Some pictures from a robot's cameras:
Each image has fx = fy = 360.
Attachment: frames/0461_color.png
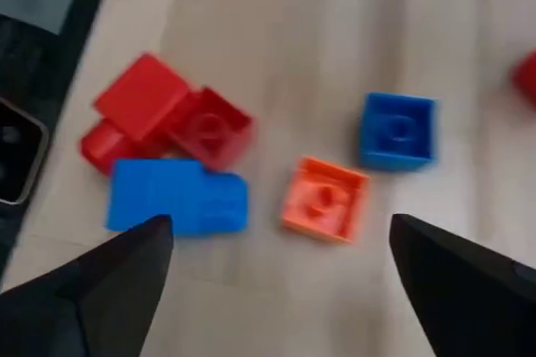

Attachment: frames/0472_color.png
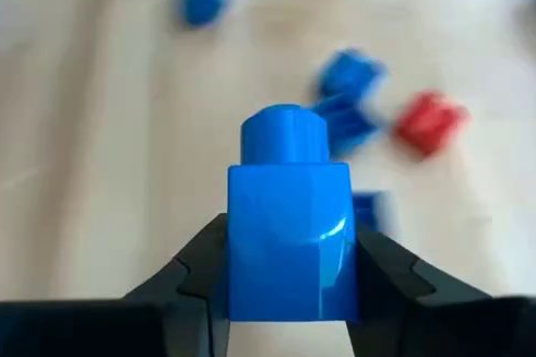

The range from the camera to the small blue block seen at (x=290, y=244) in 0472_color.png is 83 millimeters.
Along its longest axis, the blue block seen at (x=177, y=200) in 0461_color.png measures 60 millimeters.
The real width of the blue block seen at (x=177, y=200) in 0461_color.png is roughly 32 millimeters.
